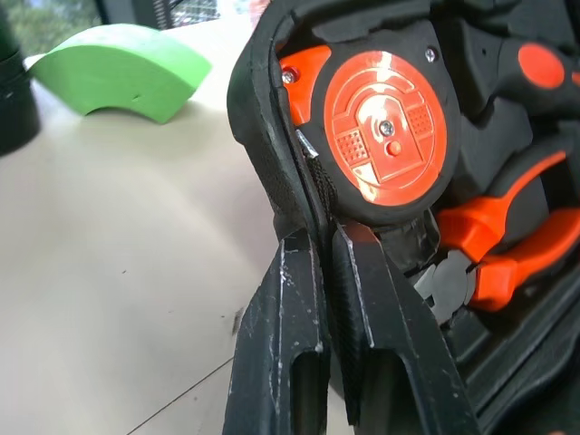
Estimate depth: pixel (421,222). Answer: 120 millimetres.
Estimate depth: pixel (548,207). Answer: 157 millimetres.
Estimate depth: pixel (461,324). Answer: 126 millimetres.
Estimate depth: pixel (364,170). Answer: 103 millimetres.
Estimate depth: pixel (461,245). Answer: 128 millimetres.
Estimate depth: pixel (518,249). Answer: 142 millimetres.
